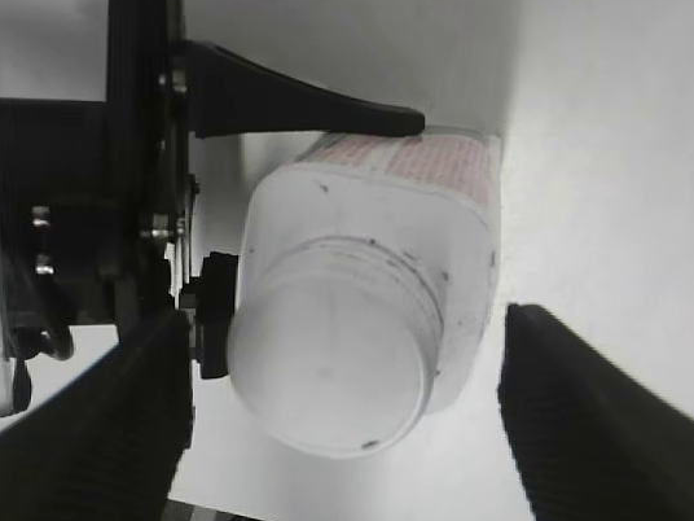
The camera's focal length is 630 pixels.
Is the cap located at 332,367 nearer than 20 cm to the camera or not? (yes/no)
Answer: Yes
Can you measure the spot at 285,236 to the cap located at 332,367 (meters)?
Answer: 0.032
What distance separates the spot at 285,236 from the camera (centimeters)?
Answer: 12.7
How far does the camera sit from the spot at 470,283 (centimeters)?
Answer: 12.4
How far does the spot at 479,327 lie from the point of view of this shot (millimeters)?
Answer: 130
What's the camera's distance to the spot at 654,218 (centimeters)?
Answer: 21.7
